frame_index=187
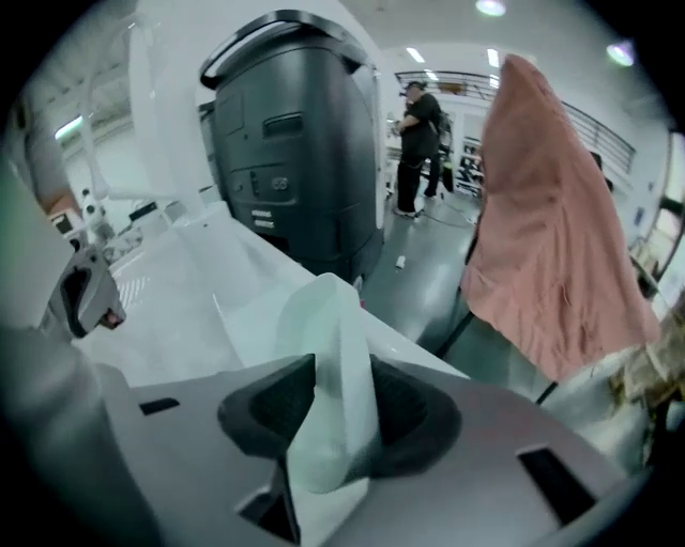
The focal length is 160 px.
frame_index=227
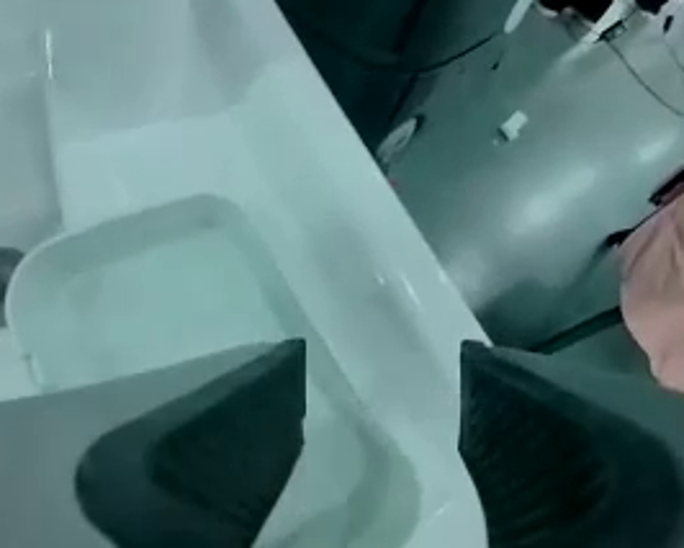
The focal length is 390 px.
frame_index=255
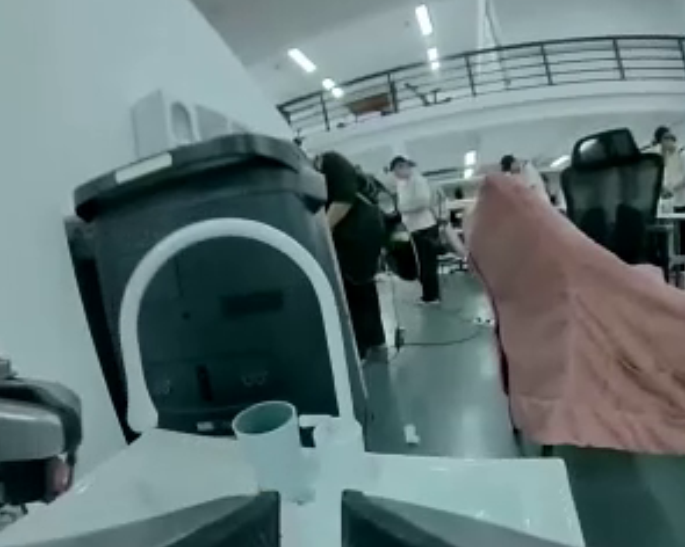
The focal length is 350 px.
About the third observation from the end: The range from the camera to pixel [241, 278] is sixteen centimetres.
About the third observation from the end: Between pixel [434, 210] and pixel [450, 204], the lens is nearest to pixel [434, 210].
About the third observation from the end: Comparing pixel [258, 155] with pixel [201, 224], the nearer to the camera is pixel [201, 224].
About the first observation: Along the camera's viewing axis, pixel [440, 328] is sixty-eight centimetres out.
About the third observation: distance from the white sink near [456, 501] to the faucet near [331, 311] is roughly twenty-six centimetres
